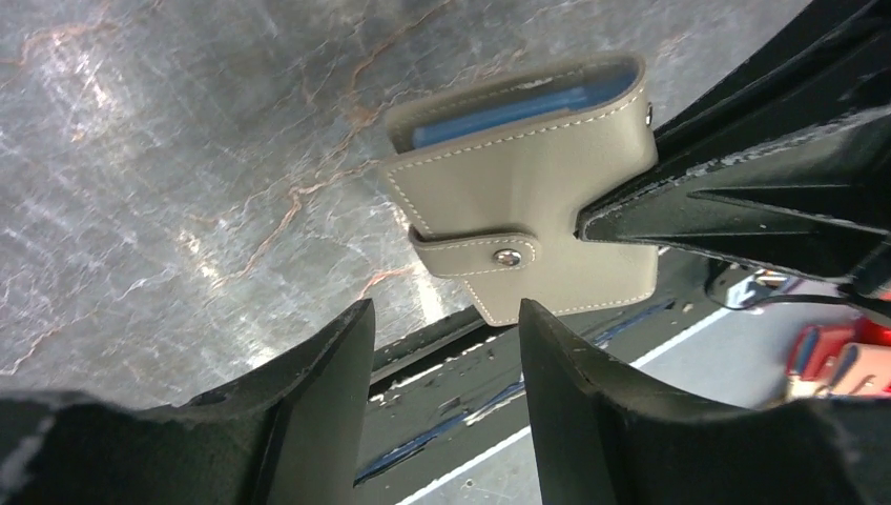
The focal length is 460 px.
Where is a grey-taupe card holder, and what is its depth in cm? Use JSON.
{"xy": [493, 188], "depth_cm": 14.1}
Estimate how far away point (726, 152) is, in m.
0.12
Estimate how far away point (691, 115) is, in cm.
13.0
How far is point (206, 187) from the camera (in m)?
0.19
